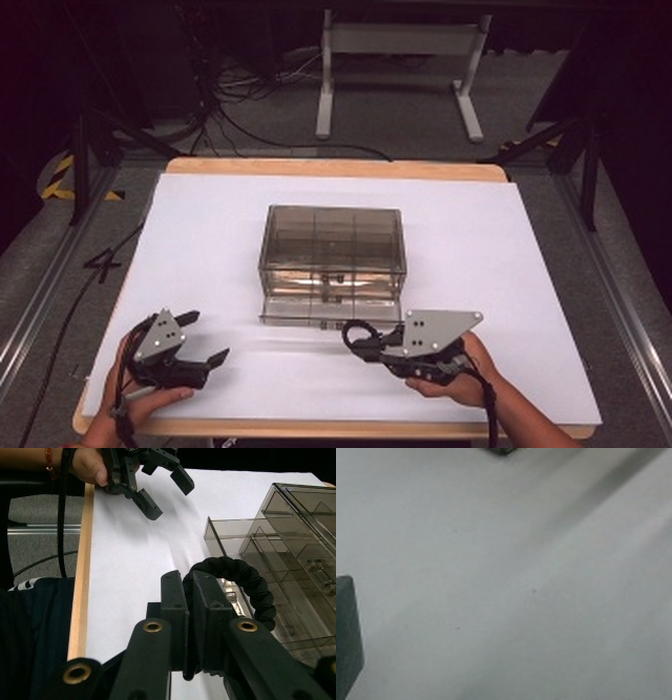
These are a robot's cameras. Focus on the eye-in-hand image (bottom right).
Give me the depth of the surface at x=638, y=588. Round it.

0.14 meters.

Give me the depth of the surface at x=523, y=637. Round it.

0.13 meters.

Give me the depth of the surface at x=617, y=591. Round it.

0.14 meters.

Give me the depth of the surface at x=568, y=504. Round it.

0.17 meters.

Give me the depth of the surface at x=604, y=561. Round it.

0.15 meters.

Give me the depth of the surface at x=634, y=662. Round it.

0.12 meters.

